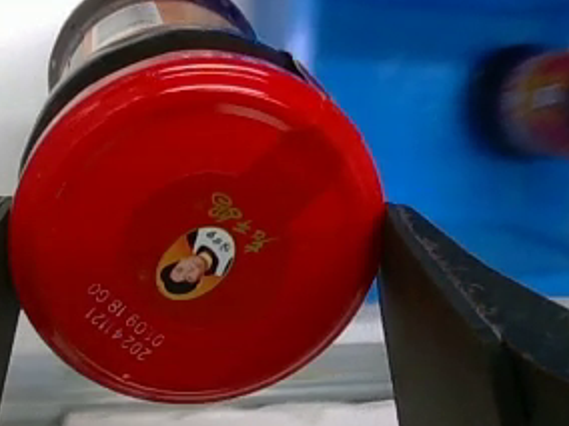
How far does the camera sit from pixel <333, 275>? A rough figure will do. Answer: Around 14 cm.
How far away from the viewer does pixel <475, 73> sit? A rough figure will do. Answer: Around 46 cm.
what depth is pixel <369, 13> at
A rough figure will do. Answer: Around 43 cm.
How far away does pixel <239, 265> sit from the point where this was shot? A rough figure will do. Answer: Around 13 cm.
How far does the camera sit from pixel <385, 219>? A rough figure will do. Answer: Around 14 cm.
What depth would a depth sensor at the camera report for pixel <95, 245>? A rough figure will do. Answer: Around 12 cm.
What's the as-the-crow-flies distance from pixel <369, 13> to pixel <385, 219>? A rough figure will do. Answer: Around 32 cm.
